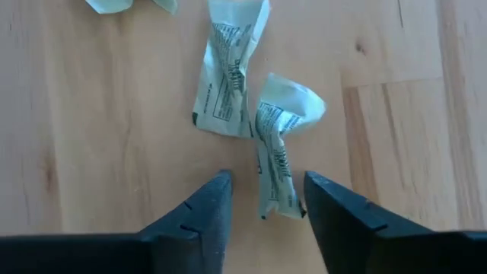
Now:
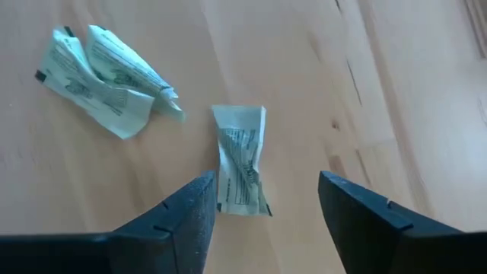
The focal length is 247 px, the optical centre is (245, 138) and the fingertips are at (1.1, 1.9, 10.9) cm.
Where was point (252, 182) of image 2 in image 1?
[235, 88]
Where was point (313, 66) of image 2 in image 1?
out of view
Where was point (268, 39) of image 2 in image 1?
out of view
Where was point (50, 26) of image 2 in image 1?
out of view
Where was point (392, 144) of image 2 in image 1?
[436, 83]
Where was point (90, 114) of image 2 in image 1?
out of view
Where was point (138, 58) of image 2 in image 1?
out of view
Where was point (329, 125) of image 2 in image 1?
[351, 45]
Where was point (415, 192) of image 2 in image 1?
[457, 152]
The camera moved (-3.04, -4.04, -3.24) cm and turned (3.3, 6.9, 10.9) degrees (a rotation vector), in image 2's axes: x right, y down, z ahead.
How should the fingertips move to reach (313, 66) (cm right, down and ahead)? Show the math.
In image 1: out of view, so can't triangulate
Estimated depth: about 14.0 cm
Right of the camera = (x - centre x) * depth / focal length = (313 - 245) * 14.0 / 247 = 3.9 cm
Down from the camera = (y - centre y) * depth / focal length = (66 - 138) * 14.0 / 247 = -4.1 cm
From the fingertips = (right, down, depth) - fingertips = (3.9, -4.1, 14.0) - (1.1, 1.9, 10.9) = (2.8, -6.0, 3.1) cm
Would the fingertips close on that exact spot? no
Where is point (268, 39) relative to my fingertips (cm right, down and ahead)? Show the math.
In image 1: out of view, so can't triangulate
Estimated depth: about 13.8 cm
Right of the camera = (x - centre x) * depth / focal length = (268 - 245) * 13.8 / 247 = 1.3 cm
Down from the camera = (y - centre y) * depth / focal length = (39 - 138) * 13.8 / 247 = -5.5 cm
From the fingertips = (right, down, depth) - fingertips = (1.3, -5.5, 13.8) - (1.1, 1.9, 10.9) = (0.2, -7.4, 2.9) cm
Would the fingertips close on that exact spot? no
